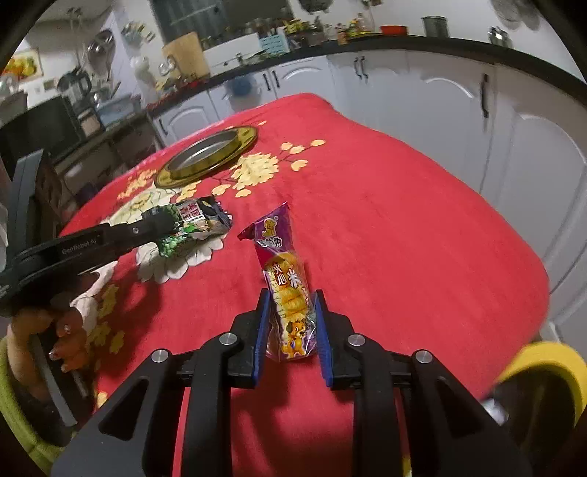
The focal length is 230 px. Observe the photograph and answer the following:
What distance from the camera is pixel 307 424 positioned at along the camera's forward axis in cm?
8.2

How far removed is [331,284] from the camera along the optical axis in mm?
133

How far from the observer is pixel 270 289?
0.374 ft

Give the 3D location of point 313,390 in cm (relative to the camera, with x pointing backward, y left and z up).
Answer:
(-9.4, -1.1, -7.4)

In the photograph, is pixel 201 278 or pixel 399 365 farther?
pixel 201 278

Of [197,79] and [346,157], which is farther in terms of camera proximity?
[197,79]

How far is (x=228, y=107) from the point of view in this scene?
124.1 cm

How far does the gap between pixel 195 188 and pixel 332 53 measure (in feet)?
4.576

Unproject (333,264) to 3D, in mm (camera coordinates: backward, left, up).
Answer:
(-143, -27, -15)

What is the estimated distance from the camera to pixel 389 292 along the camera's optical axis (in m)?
0.118

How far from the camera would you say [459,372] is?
0.076m

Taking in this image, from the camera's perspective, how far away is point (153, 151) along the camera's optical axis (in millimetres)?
1136

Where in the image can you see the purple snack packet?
[283, 278]

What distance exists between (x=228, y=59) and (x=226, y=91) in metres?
0.628

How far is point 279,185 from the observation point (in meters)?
0.221

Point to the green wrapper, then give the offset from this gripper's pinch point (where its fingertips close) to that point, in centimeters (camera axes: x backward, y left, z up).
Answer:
(190, 227), offset (-5.2, 8.8, 4.8)

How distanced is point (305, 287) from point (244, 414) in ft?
0.254

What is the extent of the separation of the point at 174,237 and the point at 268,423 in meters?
0.158

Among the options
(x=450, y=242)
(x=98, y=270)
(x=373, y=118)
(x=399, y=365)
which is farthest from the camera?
(x=373, y=118)
